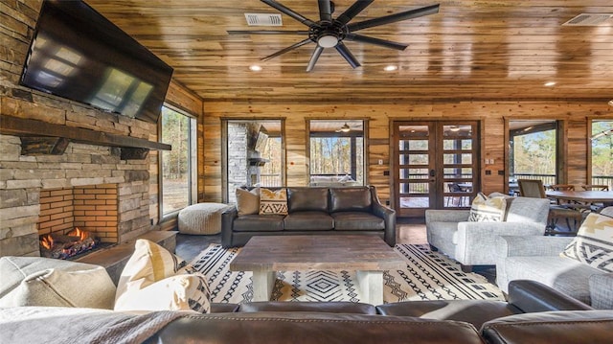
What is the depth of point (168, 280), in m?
0.90
